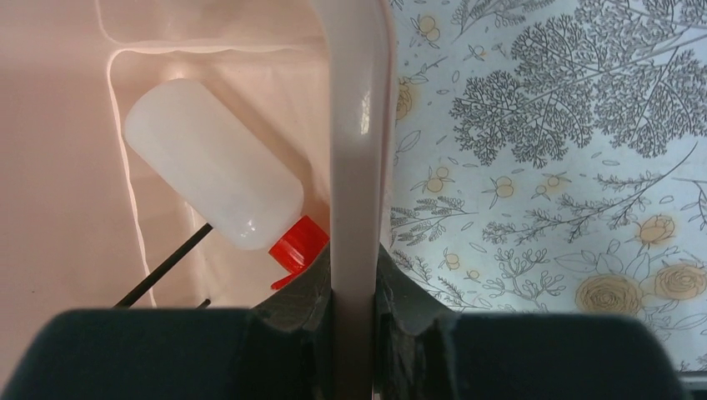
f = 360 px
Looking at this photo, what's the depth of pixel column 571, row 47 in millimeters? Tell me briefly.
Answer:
I'd estimate 207 mm.
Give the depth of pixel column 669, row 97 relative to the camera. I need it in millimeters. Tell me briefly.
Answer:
Around 199 mm.
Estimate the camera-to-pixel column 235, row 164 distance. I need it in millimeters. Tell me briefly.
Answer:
About 211 mm from the camera.
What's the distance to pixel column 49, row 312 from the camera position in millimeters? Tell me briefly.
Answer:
Its depth is about 204 mm.
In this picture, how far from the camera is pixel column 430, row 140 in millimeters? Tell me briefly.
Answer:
Somewhere near 252 mm.
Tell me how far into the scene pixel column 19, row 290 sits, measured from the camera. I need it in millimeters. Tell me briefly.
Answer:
191 mm or so.
